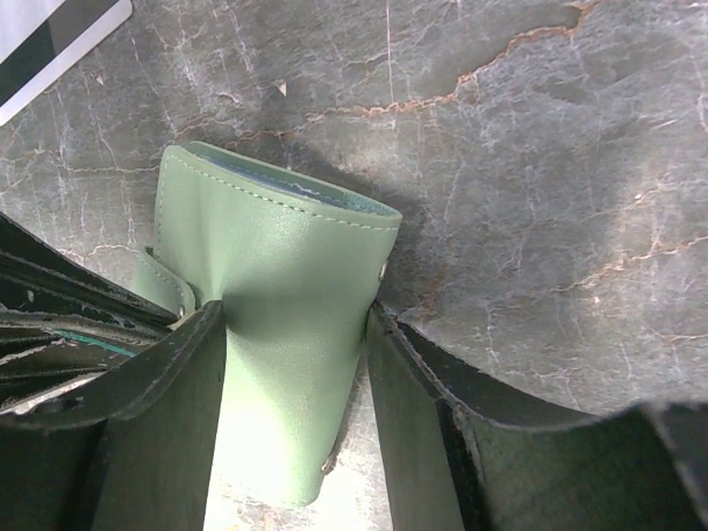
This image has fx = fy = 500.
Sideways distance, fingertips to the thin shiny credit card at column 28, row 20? Looks like 99 millimetres left.
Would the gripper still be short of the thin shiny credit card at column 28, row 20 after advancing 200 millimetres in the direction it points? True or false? false
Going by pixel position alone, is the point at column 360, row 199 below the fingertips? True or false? False.
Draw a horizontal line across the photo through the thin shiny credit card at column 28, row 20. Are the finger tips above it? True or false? False.
